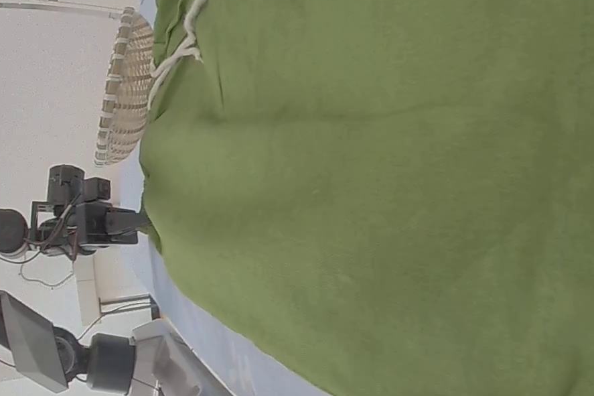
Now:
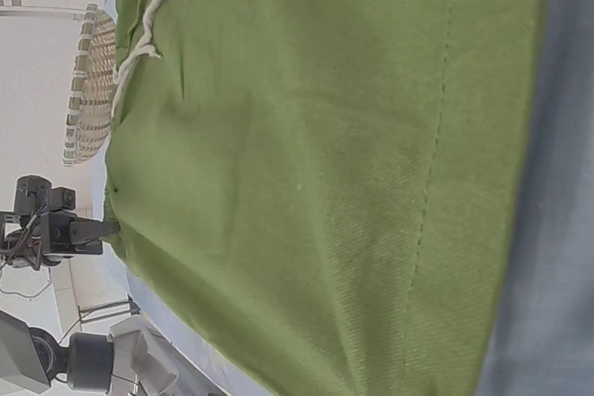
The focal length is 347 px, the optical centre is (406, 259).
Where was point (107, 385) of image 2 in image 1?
[127, 388]
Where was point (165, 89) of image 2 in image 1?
[204, 95]
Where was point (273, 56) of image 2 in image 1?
[330, 88]
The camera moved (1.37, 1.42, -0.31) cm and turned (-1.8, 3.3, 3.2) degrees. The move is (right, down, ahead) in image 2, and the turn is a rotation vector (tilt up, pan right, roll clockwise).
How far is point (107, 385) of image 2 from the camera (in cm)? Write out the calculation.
Same point in image 1: (127, 388)
Lens distortion: too large to triangulate
Depth ≈ 37.4 cm
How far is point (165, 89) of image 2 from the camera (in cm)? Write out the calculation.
Same point in image 1: (204, 95)
Lens distortion: too large to triangulate
Depth ≈ 20.4 cm
